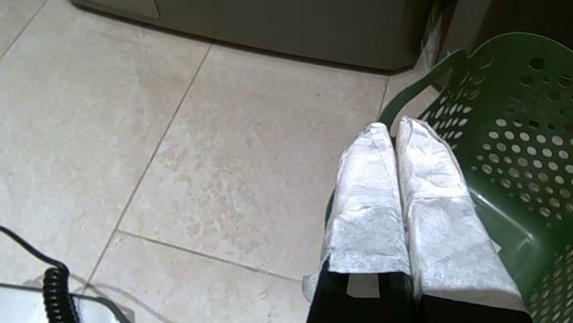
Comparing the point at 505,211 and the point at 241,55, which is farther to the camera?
the point at 241,55

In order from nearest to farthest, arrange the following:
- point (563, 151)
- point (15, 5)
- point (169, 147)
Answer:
1. point (563, 151)
2. point (169, 147)
3. point (15, 5)

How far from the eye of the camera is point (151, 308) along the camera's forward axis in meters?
0.744

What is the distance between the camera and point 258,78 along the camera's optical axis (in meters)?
0.938

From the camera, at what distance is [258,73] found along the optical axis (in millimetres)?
944

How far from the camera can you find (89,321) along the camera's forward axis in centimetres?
51.9

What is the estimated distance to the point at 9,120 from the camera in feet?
2.970

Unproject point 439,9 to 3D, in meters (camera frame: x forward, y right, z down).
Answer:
(0.805, 0.252, -0.251)

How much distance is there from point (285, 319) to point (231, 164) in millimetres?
268

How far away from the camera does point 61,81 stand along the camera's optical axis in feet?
3.097

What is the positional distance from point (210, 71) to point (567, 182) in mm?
632

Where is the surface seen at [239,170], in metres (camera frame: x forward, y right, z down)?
(0.848, -0.074, 0.015)

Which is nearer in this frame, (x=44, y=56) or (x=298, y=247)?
(x=298, y=247)

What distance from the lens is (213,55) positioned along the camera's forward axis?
3.171 feet

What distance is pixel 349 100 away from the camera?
910 mm

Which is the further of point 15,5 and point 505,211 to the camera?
point 15,5

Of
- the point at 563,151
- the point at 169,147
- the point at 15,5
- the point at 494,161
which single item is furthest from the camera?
the point at 15,5

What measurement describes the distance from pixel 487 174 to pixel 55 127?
719 mm

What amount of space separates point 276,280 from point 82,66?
532mm

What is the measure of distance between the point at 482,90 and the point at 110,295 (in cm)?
59.2

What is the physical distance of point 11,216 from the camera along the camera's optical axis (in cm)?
82.0

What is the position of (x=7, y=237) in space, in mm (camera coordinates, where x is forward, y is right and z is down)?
(805, -410, 113)

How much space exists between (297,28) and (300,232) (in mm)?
349
